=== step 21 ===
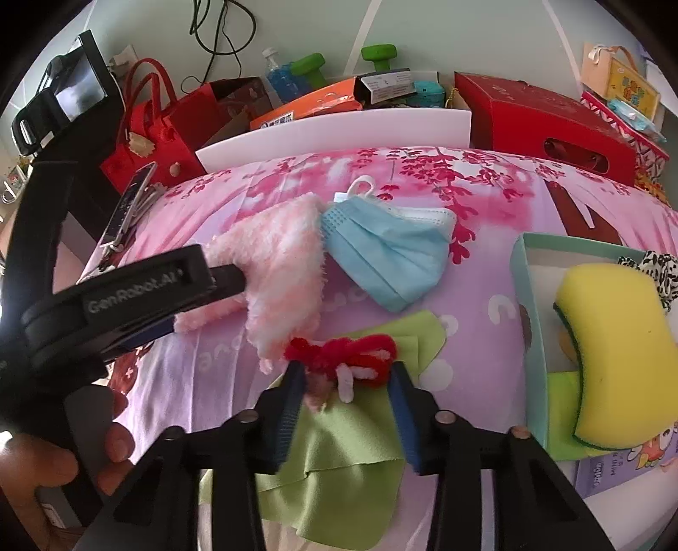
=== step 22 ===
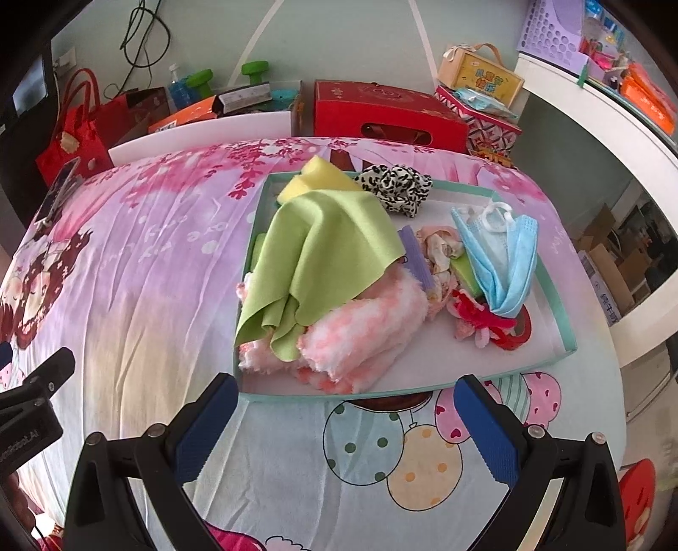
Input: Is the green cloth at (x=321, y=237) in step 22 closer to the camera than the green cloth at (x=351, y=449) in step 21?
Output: No.
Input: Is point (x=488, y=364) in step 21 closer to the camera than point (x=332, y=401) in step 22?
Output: Yes.
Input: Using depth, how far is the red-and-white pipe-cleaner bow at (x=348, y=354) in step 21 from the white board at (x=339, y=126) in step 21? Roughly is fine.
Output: ~11 inches.
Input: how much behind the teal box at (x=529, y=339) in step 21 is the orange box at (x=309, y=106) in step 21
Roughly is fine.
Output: ~6 inches.
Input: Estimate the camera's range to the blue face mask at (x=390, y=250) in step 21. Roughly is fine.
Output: ~5 inches.
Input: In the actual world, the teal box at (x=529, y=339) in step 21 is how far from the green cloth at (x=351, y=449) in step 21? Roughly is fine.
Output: ~4 inches.
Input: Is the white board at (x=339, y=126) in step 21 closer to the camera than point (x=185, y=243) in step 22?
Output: No.
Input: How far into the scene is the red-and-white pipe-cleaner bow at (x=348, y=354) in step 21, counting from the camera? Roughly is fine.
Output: ~5 inches.
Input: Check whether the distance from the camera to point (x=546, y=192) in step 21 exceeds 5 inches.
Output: Yes.
